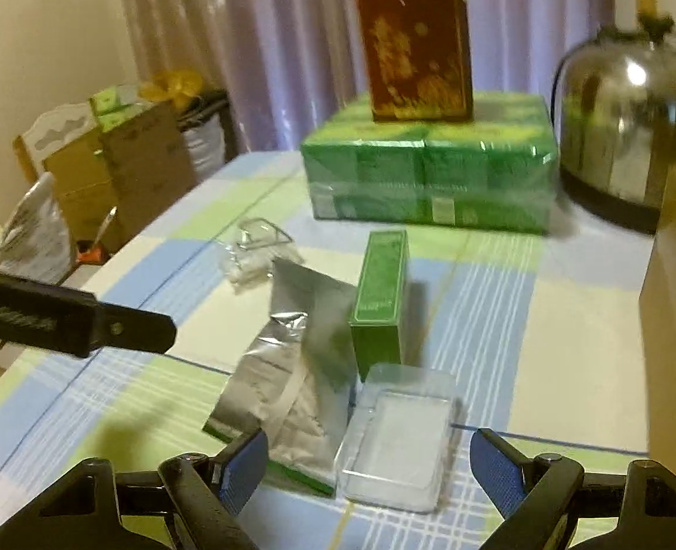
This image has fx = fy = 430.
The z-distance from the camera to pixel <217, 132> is 150.0 cm.
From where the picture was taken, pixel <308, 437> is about 24.0 cm away.
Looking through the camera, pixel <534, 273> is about 36.8 cm away.
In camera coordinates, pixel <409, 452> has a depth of 24.6 cm.
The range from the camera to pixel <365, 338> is 27.4 cm.
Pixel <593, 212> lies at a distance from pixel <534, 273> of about 14.9 cm.
